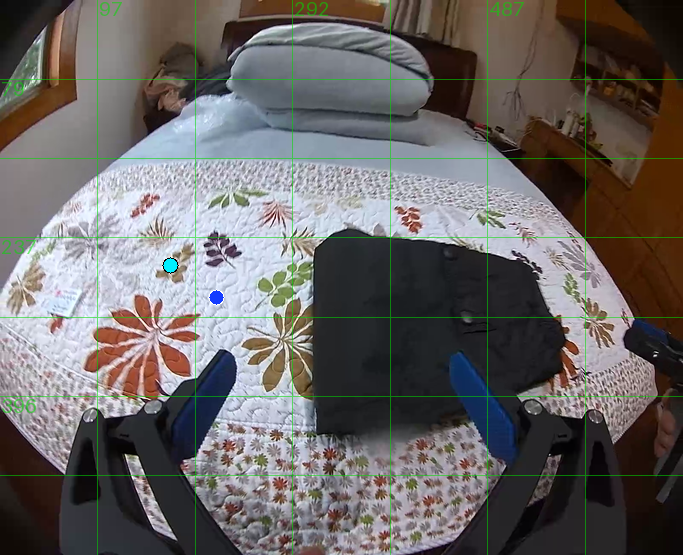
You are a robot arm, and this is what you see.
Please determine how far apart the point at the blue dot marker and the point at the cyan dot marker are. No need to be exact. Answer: 0.11 m
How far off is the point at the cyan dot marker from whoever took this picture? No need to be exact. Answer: 0.35 m
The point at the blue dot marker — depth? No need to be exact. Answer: 0.33 m
